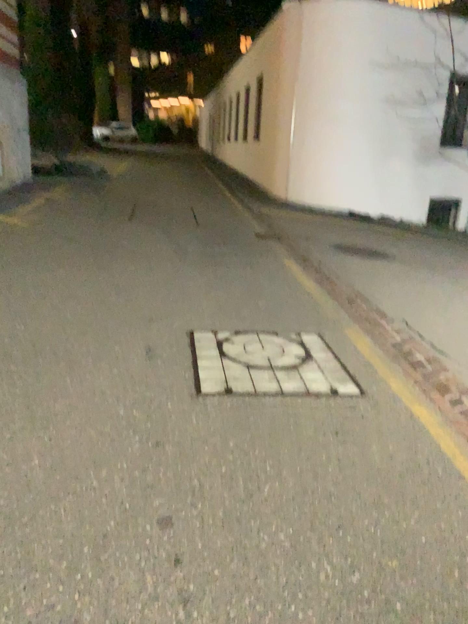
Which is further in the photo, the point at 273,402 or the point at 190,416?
the point at 273,402

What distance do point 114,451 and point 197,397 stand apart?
738mm

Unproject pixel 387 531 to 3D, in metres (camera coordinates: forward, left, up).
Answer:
(2.26, -0.67, -0.98)

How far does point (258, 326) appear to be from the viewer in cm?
453

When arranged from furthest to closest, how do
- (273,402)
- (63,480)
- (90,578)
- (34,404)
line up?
(273,402) → (34,404) → (63,480) → (90,578)

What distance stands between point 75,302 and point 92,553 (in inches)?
120

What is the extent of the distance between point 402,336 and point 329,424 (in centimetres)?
174

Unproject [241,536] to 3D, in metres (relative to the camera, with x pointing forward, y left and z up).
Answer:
(2.16, -0.03, -0.96)

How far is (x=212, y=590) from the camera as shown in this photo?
1.90 m

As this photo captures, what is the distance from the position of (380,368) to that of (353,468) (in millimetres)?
1329

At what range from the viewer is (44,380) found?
3314 millimetres

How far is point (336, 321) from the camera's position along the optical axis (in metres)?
4.77

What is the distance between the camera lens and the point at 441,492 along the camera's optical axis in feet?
8.36

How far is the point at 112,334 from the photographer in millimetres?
4137

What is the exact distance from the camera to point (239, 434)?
291 centimetres

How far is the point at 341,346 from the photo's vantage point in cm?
421

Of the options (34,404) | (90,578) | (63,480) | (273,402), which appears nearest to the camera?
(90,578)

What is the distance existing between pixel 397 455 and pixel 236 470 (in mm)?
900

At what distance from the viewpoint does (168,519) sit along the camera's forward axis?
2.22 meters

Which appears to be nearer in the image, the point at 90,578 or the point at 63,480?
the point at 90,578

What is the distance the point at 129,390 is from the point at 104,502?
106 centimetres

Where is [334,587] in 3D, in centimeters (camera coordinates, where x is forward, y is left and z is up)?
(196, -38, -106)

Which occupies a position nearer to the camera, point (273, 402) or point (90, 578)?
point (90, 578)
